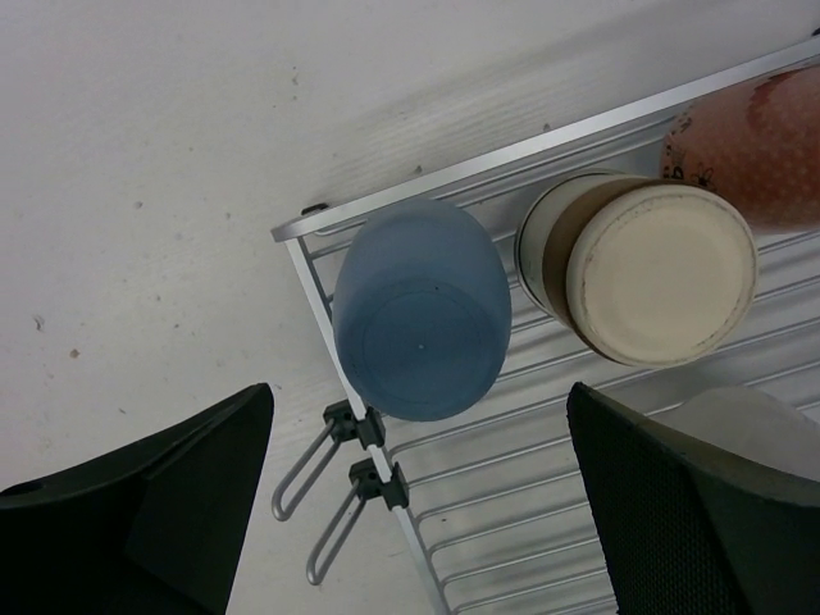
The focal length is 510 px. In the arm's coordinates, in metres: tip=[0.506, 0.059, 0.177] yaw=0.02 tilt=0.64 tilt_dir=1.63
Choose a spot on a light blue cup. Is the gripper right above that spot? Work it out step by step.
Light blue cup: at (420, 314)
Where the gripper would land: (416, 365)
Gap right in the picture ≈ 0.001 m
Gap up in the picture ≈ 0.017 m
Picture right, in the arm's axes = (cos(yaw), sin(yaw)) = (cos(0.02), sin(0.02)) = (1.000, 0.020)
Picture up, in the arm's axes = (-sin(yaw), cos(yaw)) = (-0.020, 1.000)
Move = gap right · picture right + gap up · picture up = 0.001 · (1.000, 0.020) + 0.017 · (-0.020, 1.000) = (0.001, 0.017) m
Goal = tip + move = (0.506, 0.059) + (0.001, 0.017) = (0.507, 0.076) m
Distance to move = √(0.001² + 0.017²) = 0.017 m
Lined up (within 0.02 m)? 0.017 < 0.02, so yes
